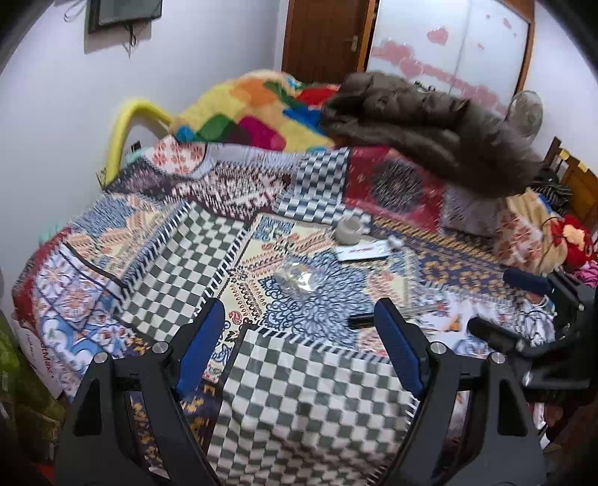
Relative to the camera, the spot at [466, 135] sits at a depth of 31.5 cm.
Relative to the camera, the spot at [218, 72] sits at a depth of 129.7 cm.
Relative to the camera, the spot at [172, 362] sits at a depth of 6.4 cm.
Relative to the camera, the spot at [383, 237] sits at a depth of 32.7 cm.
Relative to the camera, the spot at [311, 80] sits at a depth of 217.2 cm.
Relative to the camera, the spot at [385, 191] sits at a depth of 42.4 cm.
